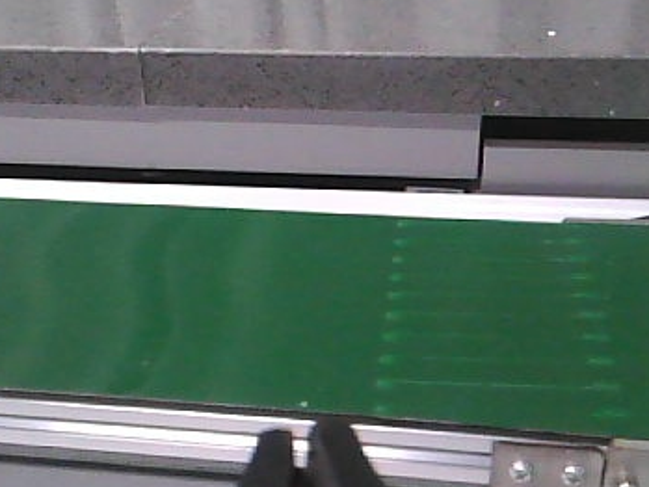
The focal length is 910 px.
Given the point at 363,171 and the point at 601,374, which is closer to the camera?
the point at 601,374

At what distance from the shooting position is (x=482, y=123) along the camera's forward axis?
1.996 ft

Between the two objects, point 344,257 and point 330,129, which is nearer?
point 344,257

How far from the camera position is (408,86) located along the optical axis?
0.584 m

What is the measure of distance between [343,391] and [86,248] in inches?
6.12

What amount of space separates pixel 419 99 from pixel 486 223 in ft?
0.611

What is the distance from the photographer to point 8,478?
1.251 ft

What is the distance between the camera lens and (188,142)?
0.628 metres

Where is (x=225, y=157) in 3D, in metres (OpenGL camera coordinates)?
(-0.068, 0.060, -0.631)

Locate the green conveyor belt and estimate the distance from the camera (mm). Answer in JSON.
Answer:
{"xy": [175, 296], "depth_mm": 370}

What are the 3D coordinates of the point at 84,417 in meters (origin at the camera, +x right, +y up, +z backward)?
(-0.083, -0.060, -0.313)

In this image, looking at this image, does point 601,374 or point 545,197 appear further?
point 545,197

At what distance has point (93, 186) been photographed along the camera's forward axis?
62.7 cm

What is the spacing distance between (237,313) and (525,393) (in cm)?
11.5

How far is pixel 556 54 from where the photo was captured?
0.568 meters

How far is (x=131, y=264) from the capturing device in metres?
0.394

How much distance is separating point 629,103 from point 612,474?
339 millimetres

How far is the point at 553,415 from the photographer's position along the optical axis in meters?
0.300
